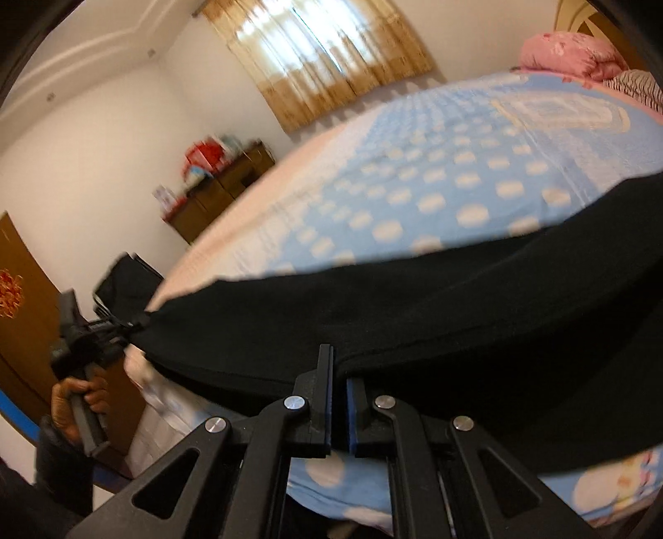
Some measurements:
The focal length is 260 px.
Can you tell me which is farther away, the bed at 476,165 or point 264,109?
point 264,109
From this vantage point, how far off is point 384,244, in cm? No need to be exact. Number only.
24
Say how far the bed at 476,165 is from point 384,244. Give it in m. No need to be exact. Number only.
0.17
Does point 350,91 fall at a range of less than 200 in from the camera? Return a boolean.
true
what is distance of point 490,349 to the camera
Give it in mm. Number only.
85
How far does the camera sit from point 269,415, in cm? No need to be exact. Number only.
7
